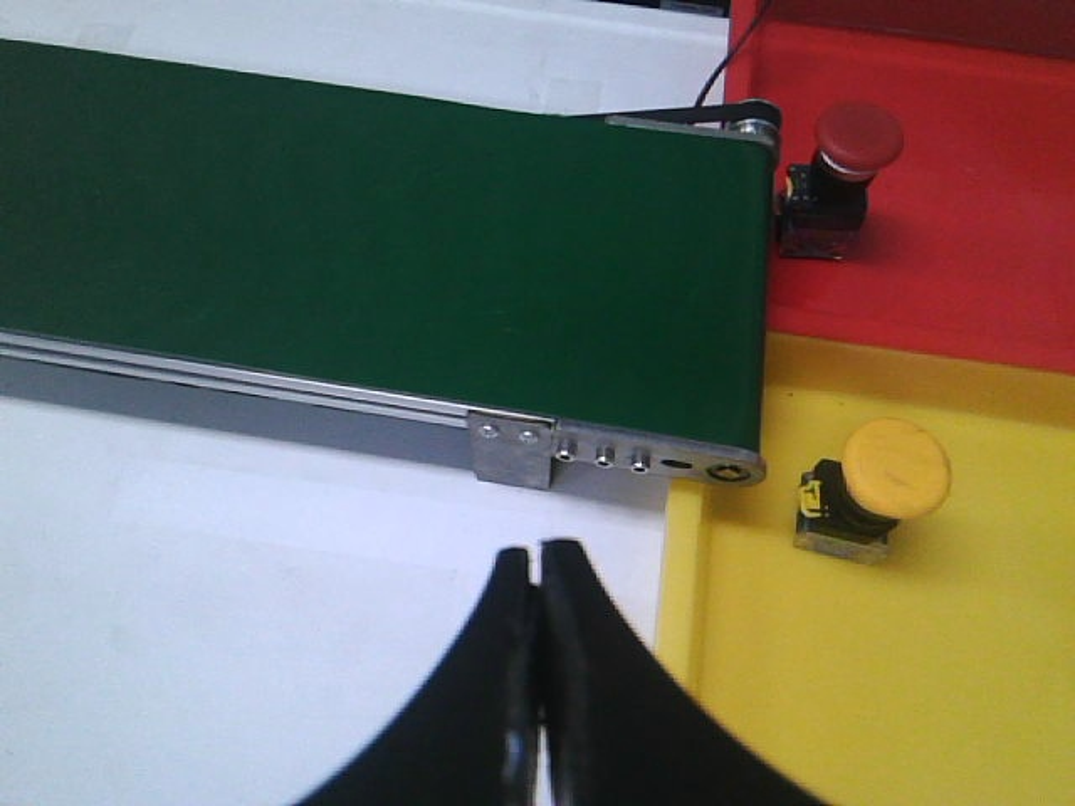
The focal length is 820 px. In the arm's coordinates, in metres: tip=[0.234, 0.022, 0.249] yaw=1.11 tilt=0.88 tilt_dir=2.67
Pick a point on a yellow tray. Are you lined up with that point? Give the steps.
Yellow tray: at (909, 679)
Going straight down, the gripper lands at: (545, 768)
Offset right in the image: about 0.146 m
Offset up in the image: about 0.031 m
Image right, in the arm's axes = (cos(yaw), sin(yaw)) = (cos(1.11), sin(1.11)) = (0.445, 0.896)
Image up, in the arm's axes = (-sin(yaw), cos(yaw)) = (-0.896, 0.445)
Move = offset right * image right + offset up * image up = 0.146 * (0.445, 0.896) + 0.031 * (-0.896, 0.445) = (0.037, 0.145) m
Target = tip + move = (0.234, 0.022) + (0.037, 0.145) = (0.271, 0.167) m
Distance to move = sqrt(0.037^2 + 0.145^2) = 0.150 m
Lined up (within 0.02 m)? 0.150 >= 0.02, so no
